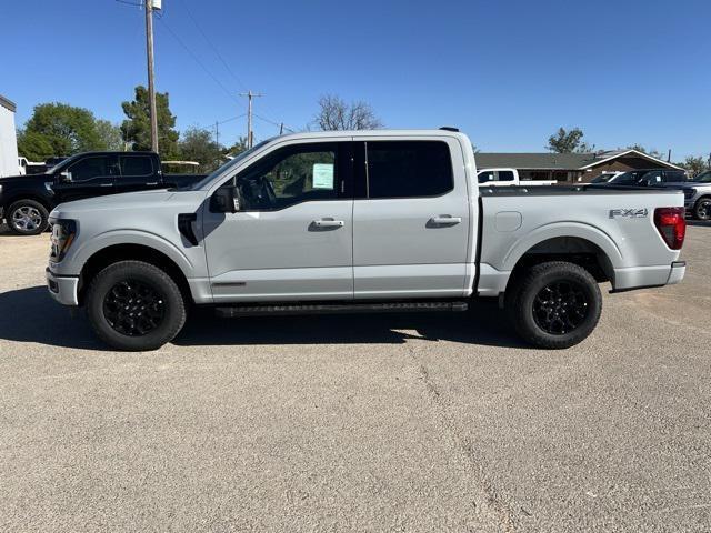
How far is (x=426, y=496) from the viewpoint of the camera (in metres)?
2.73

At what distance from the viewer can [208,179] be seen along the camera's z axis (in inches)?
189

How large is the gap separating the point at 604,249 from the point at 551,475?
2.54m

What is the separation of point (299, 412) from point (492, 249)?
2256 millimetres

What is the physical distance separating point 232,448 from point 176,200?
90.7 inches

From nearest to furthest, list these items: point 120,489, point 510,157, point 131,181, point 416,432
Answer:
point 120,489, point 416,432, point 131,181, point 510,157

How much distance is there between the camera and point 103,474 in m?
2.92

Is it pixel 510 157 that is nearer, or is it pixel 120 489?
pixel 120 489

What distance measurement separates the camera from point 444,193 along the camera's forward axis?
4.64 metres

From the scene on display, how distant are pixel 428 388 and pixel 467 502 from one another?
1.40 metres

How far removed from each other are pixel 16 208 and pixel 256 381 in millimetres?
10924

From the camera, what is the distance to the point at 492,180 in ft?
78.0

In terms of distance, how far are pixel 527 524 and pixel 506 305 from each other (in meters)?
2.66

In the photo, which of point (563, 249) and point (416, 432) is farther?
point (563, 249)

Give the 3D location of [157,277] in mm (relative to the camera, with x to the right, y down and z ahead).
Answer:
(-1724, 92, 4613)

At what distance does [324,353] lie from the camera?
478 centimetres

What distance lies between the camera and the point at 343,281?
15.4ft

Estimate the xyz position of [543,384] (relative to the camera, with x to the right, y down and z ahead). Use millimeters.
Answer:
(1464, 920, 4125)

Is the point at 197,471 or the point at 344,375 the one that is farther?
the point at 344,375

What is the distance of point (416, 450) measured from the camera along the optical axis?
318 cm

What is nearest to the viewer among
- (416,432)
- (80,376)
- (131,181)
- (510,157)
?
(416,432)

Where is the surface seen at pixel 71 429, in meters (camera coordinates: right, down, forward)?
(-1.83, 1.05, 3.42)

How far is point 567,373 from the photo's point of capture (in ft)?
14.3
